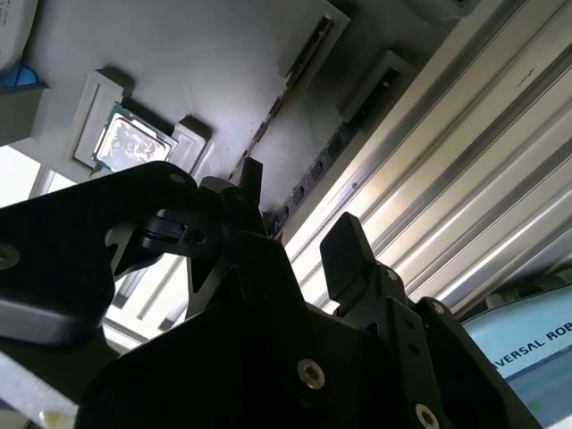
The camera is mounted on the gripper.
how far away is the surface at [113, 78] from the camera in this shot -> 17.9 cm
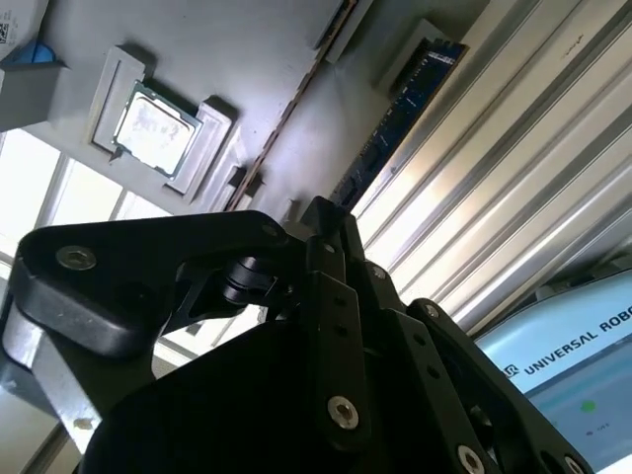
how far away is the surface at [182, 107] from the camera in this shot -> 20.3 cm
